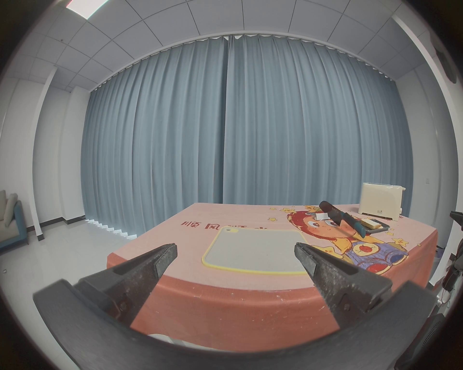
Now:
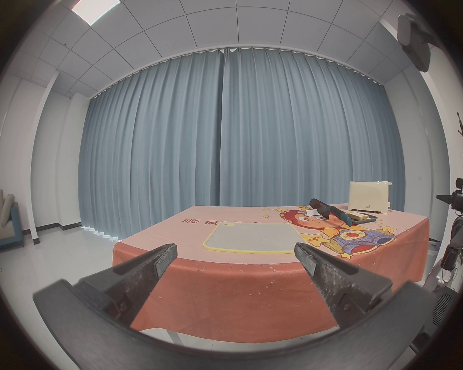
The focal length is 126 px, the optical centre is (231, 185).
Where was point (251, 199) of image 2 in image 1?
[255, 193]
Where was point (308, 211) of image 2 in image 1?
[318, 214]
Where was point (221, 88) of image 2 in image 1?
[225, 76]
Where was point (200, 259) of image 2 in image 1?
[198, 281]
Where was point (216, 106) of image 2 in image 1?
[219, 96]
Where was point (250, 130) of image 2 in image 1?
[256, 121]
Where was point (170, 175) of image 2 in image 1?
[172, 169]
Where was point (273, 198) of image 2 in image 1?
[279, 194]
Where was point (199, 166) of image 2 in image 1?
[202, 159]
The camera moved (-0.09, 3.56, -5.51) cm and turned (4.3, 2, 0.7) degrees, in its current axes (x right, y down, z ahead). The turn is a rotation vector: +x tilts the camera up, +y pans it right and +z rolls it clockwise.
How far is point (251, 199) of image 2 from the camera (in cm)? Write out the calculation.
Same point in image 1: (255, 193)
Lens distortion: small
With the camera's turn undone = (255, 193) rotated by (-4.3, -2, -0.7) degrees = (251, 202)
Disparity in y = 202 - 199 = 3 px, too small to triangulate
Estimated depth ≈ 129.5 cm
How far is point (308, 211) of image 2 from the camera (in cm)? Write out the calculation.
Same point in image 1: (318, 214)
Lens distortion: too large to triangulate
Estimated depth ≈ 51.0 cm
